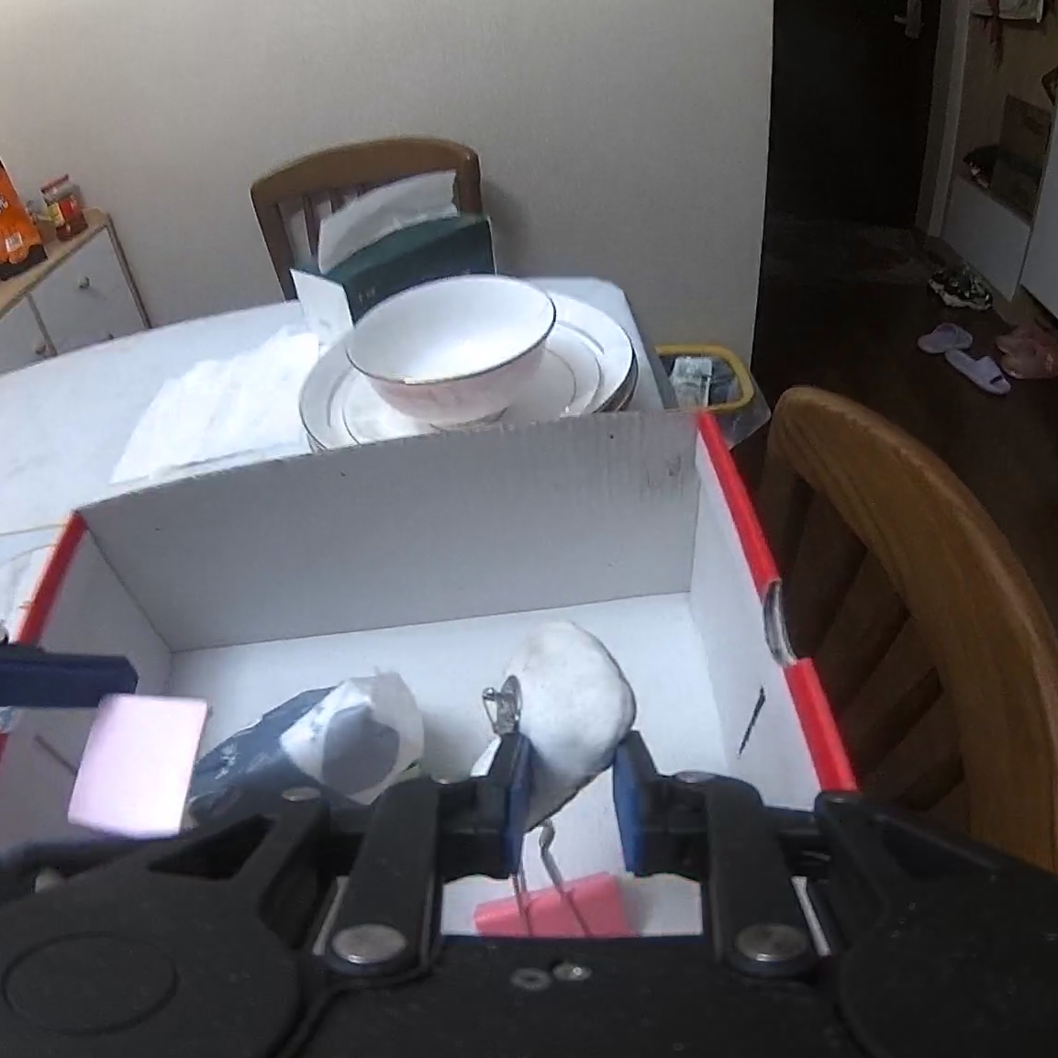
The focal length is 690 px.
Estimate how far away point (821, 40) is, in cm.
188.4
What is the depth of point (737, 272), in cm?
122.3
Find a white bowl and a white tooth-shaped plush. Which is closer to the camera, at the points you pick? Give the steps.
White bowl: at (449, 351), depth ≈ 38.7 cm
White tooth-shaped plush: at (576, 720), depth ≈ 13.7 cm
Compare the depths: 13.7 < 38.7
Closer to the camera: white tooth-shaped plush
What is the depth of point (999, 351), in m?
1.835
